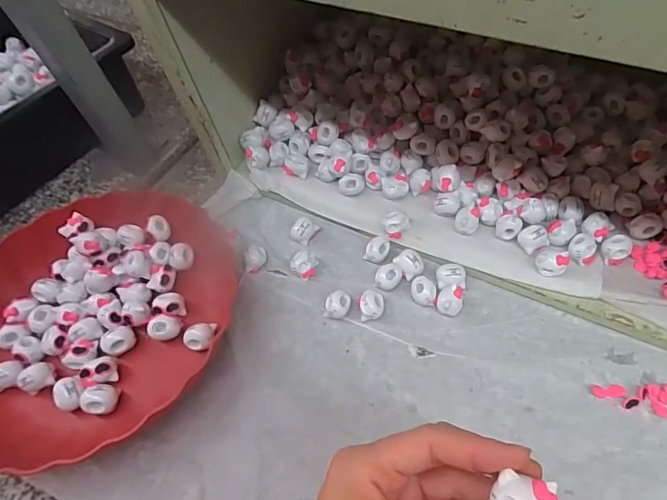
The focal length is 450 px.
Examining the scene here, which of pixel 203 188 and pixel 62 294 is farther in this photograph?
pixel 203 188

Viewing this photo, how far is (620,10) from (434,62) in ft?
1.031

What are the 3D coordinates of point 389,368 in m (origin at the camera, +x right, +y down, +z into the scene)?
(0.047, 0.097, 0.368)

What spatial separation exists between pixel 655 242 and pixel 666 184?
0.194 feet

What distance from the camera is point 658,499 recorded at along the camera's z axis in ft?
0.932

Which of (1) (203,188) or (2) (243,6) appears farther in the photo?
(1) (203,188)

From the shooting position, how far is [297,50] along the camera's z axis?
1.683 feet

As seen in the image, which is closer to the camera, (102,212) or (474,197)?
(474,197)

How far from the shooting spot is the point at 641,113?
1.411 feet

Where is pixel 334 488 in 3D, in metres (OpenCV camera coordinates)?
(0.001, 0.104, 0.198)

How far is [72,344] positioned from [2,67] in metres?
0.366

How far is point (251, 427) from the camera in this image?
0.353 m

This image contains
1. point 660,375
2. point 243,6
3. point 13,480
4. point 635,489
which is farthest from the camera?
point 243,6

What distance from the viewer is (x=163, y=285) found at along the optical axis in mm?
435

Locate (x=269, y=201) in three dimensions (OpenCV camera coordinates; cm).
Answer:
(-6.7, -5.3, 49.6)

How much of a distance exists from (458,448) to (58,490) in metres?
0.322

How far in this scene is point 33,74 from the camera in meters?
0.553

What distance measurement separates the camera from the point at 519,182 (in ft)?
1.341

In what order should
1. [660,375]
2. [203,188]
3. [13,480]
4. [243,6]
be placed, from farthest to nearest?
1. [203,188]
2. [243,6]
3. [13,480]
4. [660,375]

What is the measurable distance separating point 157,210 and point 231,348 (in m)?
0.164

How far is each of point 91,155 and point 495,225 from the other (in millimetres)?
482

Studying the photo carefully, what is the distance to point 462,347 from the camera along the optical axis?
0.367m

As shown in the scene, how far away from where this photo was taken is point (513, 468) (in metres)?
0.190
